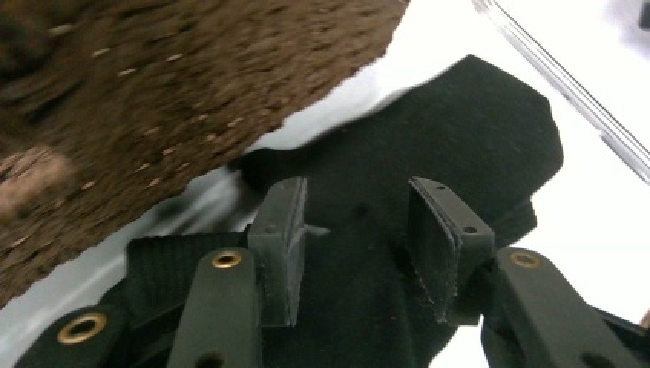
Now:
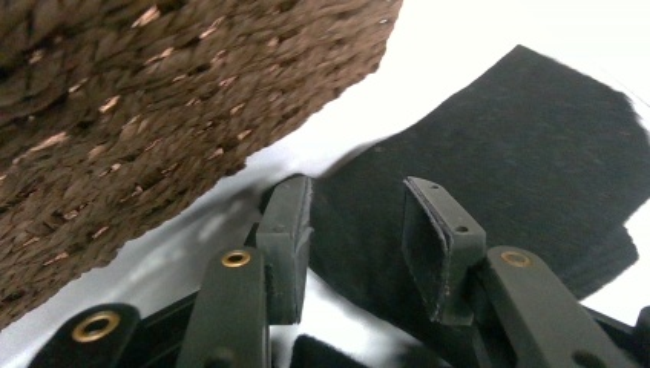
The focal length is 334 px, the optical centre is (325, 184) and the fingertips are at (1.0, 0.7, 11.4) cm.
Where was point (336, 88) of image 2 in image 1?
[352, 68]
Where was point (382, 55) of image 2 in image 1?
[389, 44]
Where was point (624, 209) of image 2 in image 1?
[530, 187]
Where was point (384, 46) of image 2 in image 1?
[391, 36]
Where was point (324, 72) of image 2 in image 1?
[347, 55]
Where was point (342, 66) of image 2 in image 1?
[360, 51]
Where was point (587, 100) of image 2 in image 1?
[519, 101]
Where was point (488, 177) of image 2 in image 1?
[435, 150]
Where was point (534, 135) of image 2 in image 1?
[473, 122]
